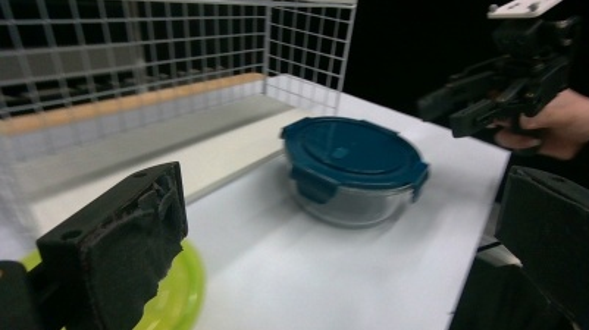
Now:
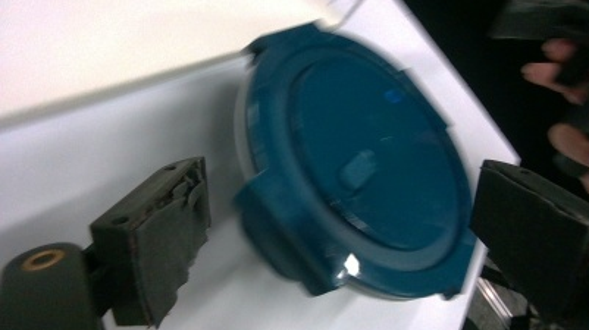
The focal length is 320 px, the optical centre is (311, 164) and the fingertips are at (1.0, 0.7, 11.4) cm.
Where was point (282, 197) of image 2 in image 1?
[305, 164]
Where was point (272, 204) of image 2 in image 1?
[301, 166]
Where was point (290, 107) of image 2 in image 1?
[302, 143]
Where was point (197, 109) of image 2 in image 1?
[270, 178]
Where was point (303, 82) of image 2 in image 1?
[306, 135]
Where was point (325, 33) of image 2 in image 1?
[313, 119]
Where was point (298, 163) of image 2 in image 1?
[310, 156]
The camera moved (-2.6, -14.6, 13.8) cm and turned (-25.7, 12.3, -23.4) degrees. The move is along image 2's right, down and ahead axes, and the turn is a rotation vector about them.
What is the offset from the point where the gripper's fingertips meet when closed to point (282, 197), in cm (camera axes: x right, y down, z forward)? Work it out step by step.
In image 1: (305, 164)
Lens distortion: small
Without the rotation = (305, 164) rotated by (25.7, -12.3, 23.4) degrees = (264, -7)
Disparity in y = -7 − 197 = -204 px
Pixels from centre = -7 − 164 = -171 px
Depth = (focal length × move down − pixels from centre × move ahead) / disparity = (320 × (-14.6) − (-171) × 13.8) / (-204) = (-4672 − (-2359.8)) / (-204) = -2312.2 / (-204) = 11.3 cm
Right of the camera = (x − centre x) × depth / focal length = (282 − 311) × 11.3 / 320 = -1.0 cm
Down from the camera = (y − centre y) × depth / focal length = (197 − 164) × 11.3 / 320 = 1.2 cm
Offset = (right, down, depth) − fingertips = (-1.0, 1.2, 11.3) − (1.0, 0.7, 11.4) = (-2.0, 0.5, -0.1) cm
Between the fingers? yes
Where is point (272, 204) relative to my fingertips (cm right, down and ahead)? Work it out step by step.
In image 1: (301, 166)
Lens distortion: small
Without the rotation = (301, 166) rotated by (25.7, -12.3, 23.4) degrees = (259, -7)
Disparity in y = -7 − 204 = -211 px
Pixels from centre = -7 − 164 = -171 px
Depth = (focal length × move down − pixels from centre × move ahead) / disparity = (320 × (-14.6) − (-171) × 13.8) / (-211) = (-4672 − (-2359.8)) / (-211) = -2312.2 / (-211) = 11.0 cm
Right of the camera = (x − centre x) × depth / focal length = (272 − 311) × 11.0 / 320 = -1.3 cm
Down from the camera = (y − centre y) × depth / focal length = (204 − 164) × 11.0 / 320 = 1.4 cm
Offset = (right, down, depth) − fingertips = (-1.3, 1.4, 11.0) − (1.0, 0.7, 11.4) = (-2.3, 0.7, -0.4) cm
Between the fingers? maybe
